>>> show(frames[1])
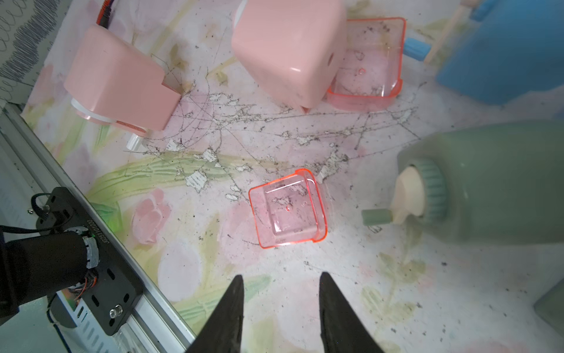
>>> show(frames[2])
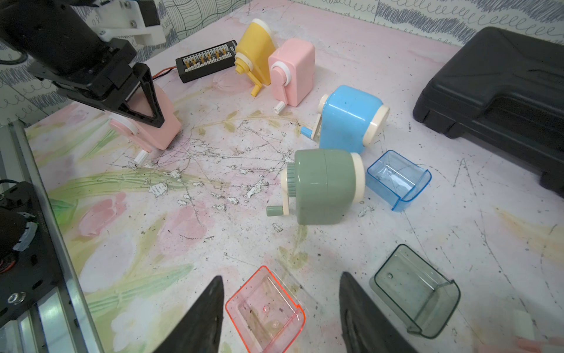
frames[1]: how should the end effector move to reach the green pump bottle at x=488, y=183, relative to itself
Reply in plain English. 88 mm right, 47 mm up and 11 mm forward, gripper frame.
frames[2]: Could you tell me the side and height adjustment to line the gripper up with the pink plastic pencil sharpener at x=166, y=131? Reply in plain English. Move 179 mm left and 4 mm up.
